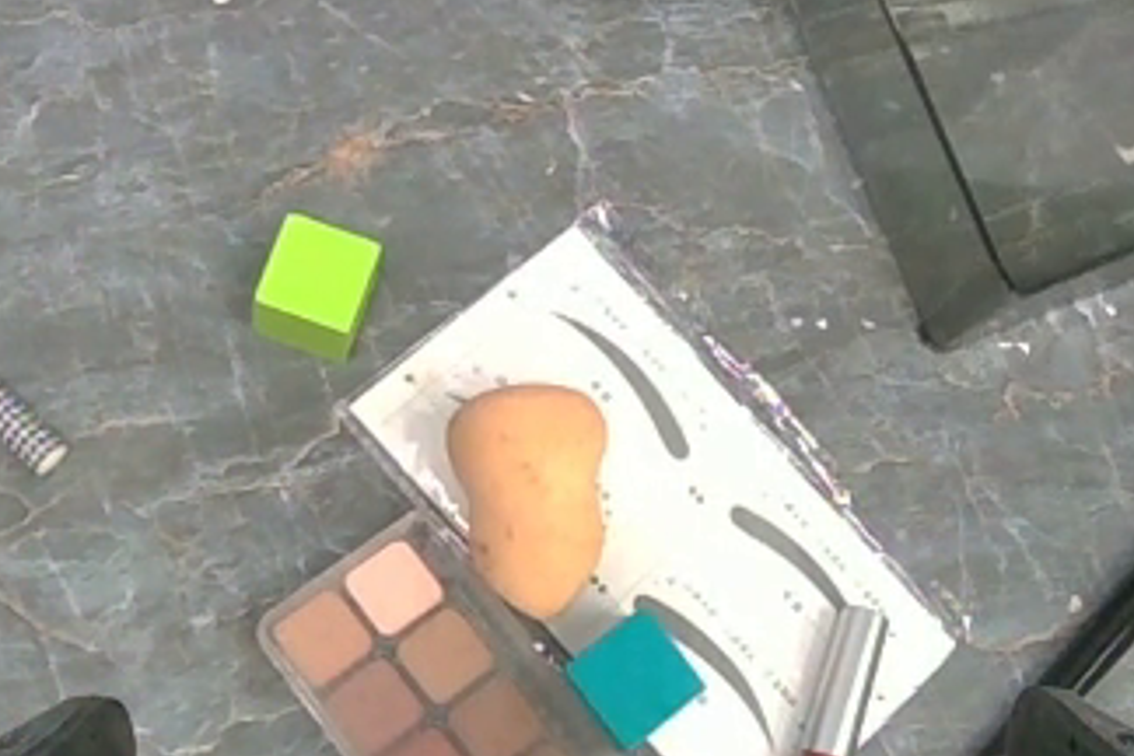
Suppose a coordinate system puts the white eyebrow card at [719, 446] at a lower x than the peach sponge. Toward which image side, right or left, does x increase? -> left
If a text caption were centered exactly between the green cube at [313, 281] and the peach sponge, on which side of the caption would the green cube at [313, 281] be: right or left? -> left
If the green cube at [313, 281] were nudged slightly to the right from the camera's view, would the green cube at [313, 281] and the white eyebrow card at [719, 446] end up further apart or closer together? -> closer together
Which of the white eyebrow card at [719, 446] or the green cube at [313, 281] leaves more empty space between itself and the bottom of the image? -> the green cube
